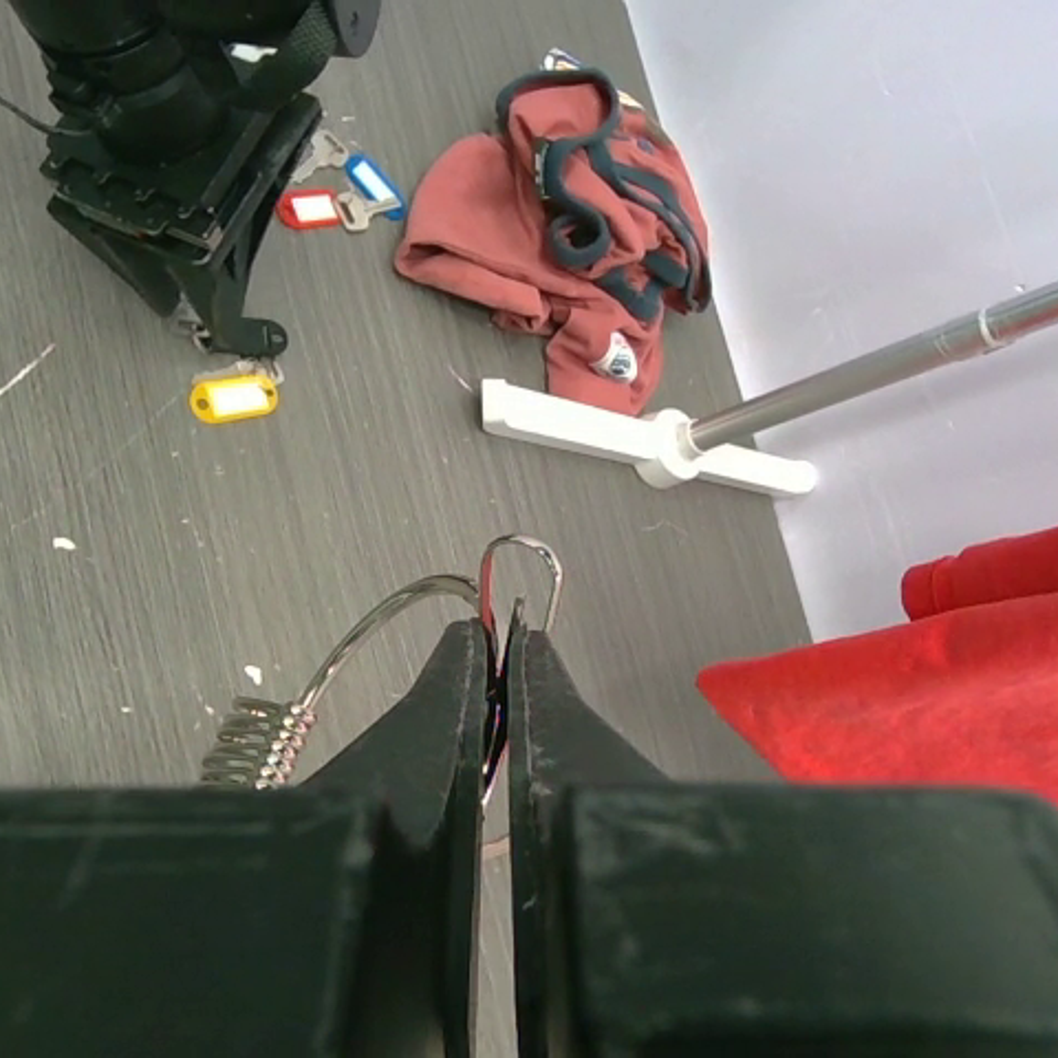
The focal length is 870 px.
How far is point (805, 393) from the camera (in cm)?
56.5
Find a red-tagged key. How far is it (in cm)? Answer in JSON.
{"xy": [305, 210], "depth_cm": 51.8}
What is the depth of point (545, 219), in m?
0.61
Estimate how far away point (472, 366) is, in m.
0.58
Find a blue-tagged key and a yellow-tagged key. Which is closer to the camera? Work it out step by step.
Blue-tagged key: pixel (362, 170), depth: about 55.5 cm
Yellow-tagged key: pixel (230, 397), depth: about 45.4 cm
Comparison: 45.4 < 55.5
Closer to the camera: yellow-tagged key
